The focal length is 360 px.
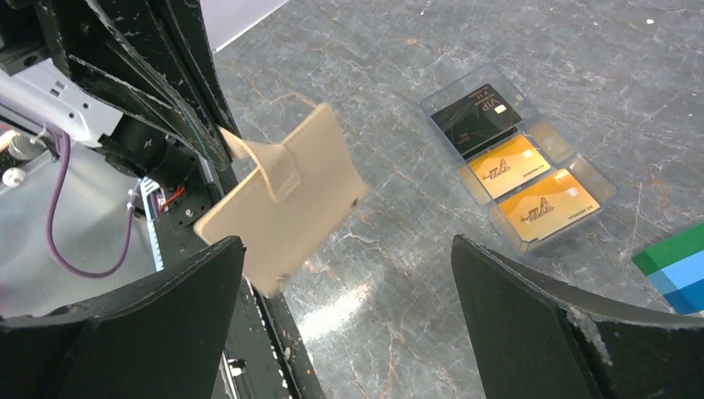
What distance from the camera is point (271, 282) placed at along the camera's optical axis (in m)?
0.22

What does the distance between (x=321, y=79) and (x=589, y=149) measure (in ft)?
1.25

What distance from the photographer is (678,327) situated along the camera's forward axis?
0.156ft

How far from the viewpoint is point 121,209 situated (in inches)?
23.36

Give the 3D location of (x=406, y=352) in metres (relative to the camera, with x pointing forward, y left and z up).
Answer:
(0.370, -0.058, -0.156)

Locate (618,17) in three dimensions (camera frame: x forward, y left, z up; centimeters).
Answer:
(44.2, -33.3, 22.8)

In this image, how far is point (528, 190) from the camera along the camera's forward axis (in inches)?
14.63

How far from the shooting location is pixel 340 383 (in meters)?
0.38

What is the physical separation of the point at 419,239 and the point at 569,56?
0.977 feet

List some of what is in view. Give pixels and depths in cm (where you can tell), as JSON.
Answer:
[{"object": "table", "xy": [399, 50], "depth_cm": 53.7}, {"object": "credit cards", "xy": [514, 179], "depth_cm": 40.0}, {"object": "clear tray", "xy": [550, 137]}, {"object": "card holder", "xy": [290, 208], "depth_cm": 20.8}]

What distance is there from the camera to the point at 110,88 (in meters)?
0.17

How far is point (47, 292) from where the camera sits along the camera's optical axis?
1.881 ft

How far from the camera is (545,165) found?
39.4cm

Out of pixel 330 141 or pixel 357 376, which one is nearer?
pixel 330 141

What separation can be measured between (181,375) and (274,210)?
0.11 metres

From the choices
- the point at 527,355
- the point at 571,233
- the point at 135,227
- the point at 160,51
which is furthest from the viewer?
the point at 135,227

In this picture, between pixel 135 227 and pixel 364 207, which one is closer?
pixel 364 207

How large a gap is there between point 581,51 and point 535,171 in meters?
0.18
